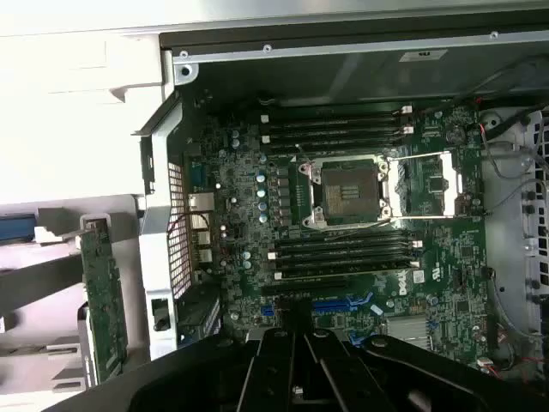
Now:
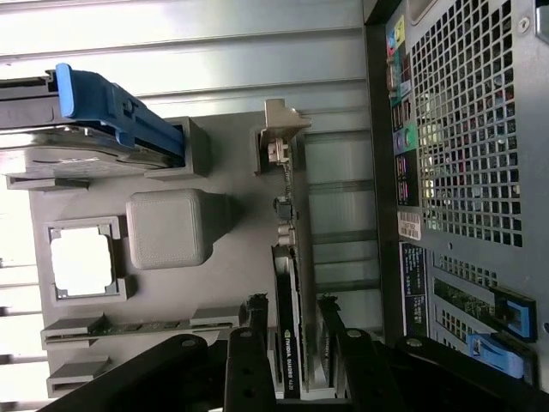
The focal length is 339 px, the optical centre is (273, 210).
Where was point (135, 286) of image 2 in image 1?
[15, 320]
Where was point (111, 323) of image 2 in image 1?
out of view
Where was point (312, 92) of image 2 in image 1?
hidden
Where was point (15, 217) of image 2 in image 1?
out of view
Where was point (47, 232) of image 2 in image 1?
out of view
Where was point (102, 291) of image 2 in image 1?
out of view
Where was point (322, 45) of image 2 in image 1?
hidden
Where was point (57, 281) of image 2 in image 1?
out of view
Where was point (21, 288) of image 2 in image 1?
out of view
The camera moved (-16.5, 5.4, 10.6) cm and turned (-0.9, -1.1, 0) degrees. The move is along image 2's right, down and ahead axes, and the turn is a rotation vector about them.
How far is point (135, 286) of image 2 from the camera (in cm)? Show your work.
In image 1: (15, 320)
Lens distortion: small
With the camera's turn undone = (15, 320) rotated by (0.9, 1.1, 0) degrees = (26, 313)
Shift in x = 26 − 135 = -109 px
Pixels from centre = 26 − 273 = -247 px
Depth = (focal length × move right − pixels from centre × move ahead) / shift = (339 × (-16.5) − (-247) × 10.6) / (-109) = (-5593.5 − (-2618.2)) / (-109) = -2975.3 / (-109) = 27.3 cm
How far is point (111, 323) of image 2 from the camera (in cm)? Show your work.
In image 1: out of view, so can't triangulate
Depth by eye ≈ 26.5 cm
